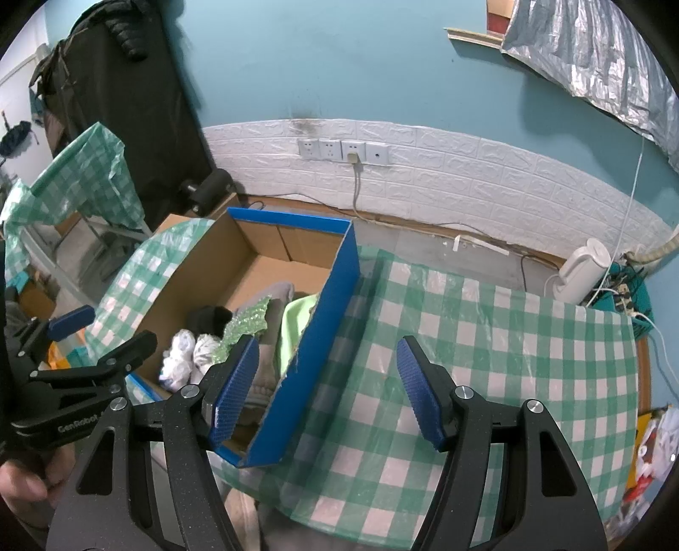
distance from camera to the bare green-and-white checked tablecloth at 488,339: 32.9 cm.
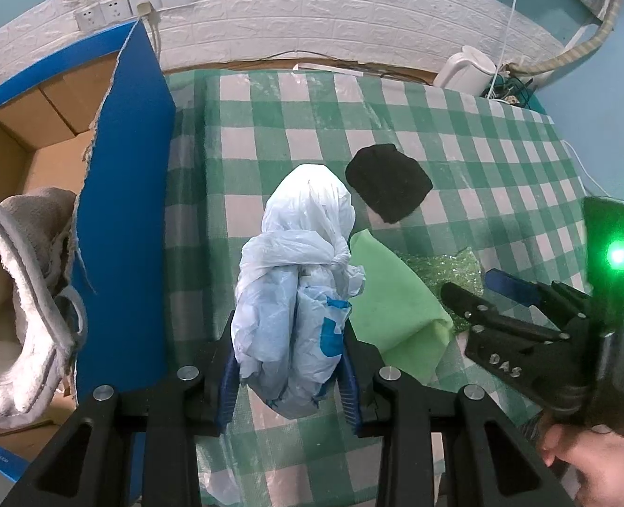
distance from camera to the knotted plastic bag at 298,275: 9.3 cm.
